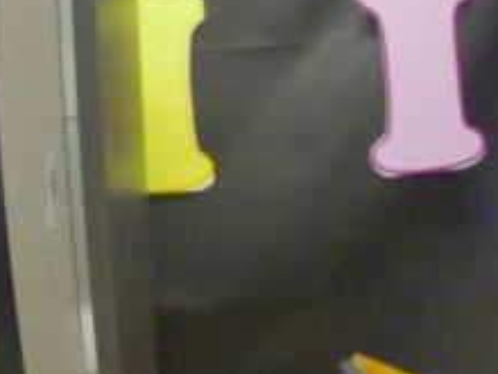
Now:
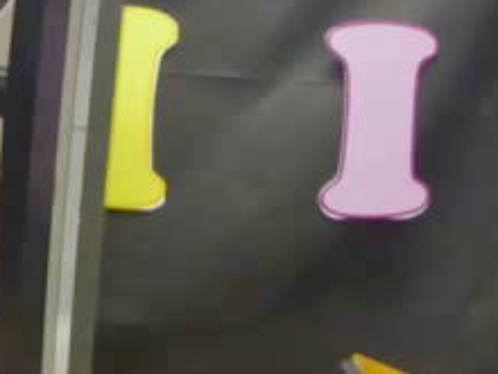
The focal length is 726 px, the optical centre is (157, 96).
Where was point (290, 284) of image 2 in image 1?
[355, 250]
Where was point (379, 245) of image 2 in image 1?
[443, 199]
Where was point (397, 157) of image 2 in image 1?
[446, 106]
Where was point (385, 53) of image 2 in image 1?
[418, 1]
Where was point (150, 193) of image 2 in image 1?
[197, 173]
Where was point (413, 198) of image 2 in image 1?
[467, 146]
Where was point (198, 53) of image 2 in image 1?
[228, 26]
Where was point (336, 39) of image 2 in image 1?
out of view
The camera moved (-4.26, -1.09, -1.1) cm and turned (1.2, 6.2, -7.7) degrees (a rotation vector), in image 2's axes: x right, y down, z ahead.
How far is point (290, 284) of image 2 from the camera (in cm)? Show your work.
Match in image 1: (355, 250)
Lens distortion: too large to triangulate
Depth ≈ 76.8 cm
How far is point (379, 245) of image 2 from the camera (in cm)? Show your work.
Match in image 1: (443, 199)
Lens distortion: too large to triangulate
Depth ≈ 76.5 cm
